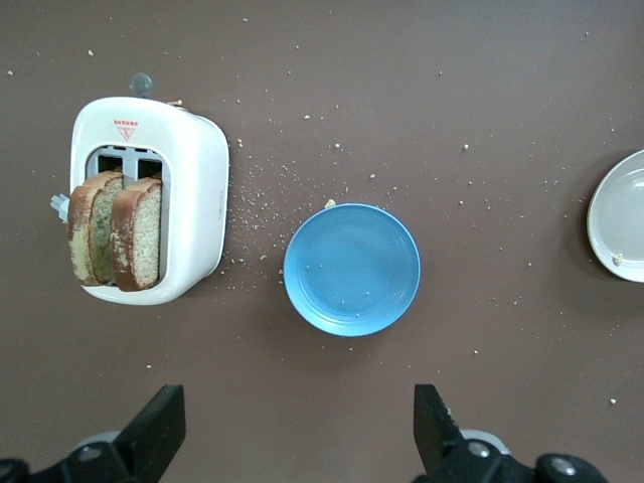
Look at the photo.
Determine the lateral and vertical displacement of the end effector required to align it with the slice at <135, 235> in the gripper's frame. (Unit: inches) Left: 6.3 in, then up: 2.2 in.
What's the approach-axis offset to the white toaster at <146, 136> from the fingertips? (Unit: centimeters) 24.1 cm.
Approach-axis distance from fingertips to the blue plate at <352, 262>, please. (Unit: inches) 16.3 in.
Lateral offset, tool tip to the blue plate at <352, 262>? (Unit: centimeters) Right: 5.0 cm.
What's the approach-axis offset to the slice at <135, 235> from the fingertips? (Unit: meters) 0.189 m.
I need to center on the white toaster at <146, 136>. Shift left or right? Left.
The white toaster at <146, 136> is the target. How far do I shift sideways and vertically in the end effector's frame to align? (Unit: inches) Left: 6.7 in, then up: 6.0 in.
